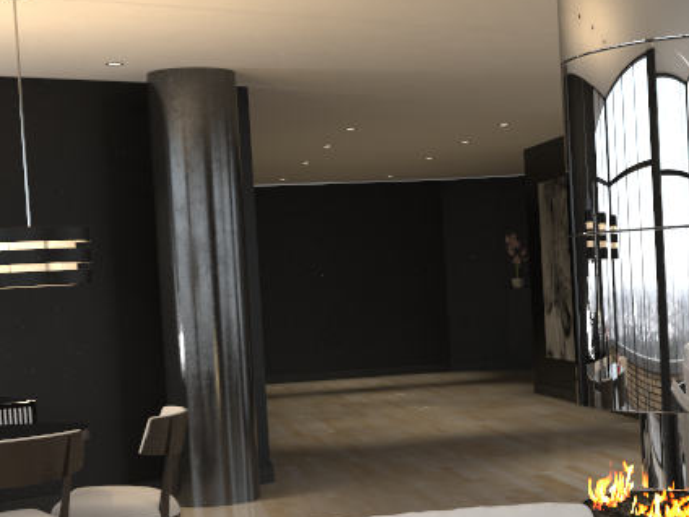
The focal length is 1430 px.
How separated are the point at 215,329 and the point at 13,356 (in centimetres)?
125

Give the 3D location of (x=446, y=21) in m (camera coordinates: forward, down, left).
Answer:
(7.82, -1.27, -0.55)

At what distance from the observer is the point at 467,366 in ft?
66.8

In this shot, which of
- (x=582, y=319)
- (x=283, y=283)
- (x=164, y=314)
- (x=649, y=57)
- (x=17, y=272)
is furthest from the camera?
(x=283, y=283)

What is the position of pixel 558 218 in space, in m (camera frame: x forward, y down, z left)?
(14.67, -0.41, -2.20)

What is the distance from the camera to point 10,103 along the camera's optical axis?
924 cm

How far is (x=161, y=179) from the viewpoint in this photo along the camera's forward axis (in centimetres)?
920

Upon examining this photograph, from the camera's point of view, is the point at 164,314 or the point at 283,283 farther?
the point at 283,283

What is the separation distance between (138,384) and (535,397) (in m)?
6.78

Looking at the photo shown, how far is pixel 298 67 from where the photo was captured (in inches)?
366

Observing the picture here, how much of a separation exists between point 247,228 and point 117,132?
1.09 meters

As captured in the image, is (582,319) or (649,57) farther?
(582,319)

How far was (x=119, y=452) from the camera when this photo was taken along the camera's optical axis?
9480mm

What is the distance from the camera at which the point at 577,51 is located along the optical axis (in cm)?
480

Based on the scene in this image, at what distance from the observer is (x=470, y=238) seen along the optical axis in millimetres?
20388

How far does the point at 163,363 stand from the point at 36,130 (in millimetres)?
1685

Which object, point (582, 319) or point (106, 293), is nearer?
point (582, 319)

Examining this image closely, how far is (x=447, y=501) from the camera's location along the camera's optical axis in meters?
8.64

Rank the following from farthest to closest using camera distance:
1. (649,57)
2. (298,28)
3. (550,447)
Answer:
(550,447) > (298,28) > (649,57)

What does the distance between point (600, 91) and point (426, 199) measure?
15.7 metres

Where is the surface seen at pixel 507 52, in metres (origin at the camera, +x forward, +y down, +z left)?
(8.97, -1.28, -1.02)

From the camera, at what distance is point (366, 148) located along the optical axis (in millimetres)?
15158

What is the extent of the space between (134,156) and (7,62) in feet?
3.89
